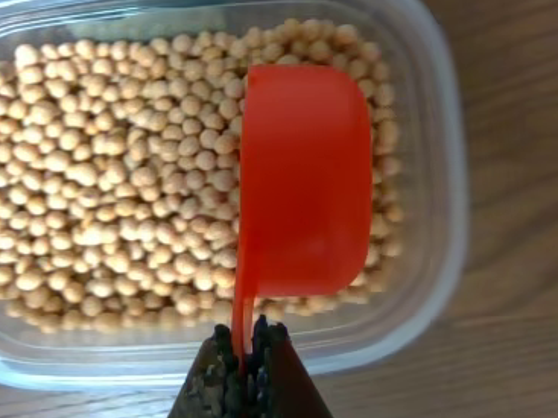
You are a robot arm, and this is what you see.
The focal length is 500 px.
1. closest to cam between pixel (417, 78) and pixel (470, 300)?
pixel (417, 78)
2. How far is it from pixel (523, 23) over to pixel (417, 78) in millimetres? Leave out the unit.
103
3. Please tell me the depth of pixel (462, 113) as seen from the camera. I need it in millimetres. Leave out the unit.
216
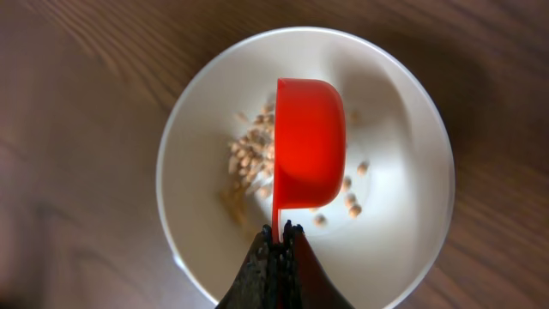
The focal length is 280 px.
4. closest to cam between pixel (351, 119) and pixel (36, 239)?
pixel (351, 119)
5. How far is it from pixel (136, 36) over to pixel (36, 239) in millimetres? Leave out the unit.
302
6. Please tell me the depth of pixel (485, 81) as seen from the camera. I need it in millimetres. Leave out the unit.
209
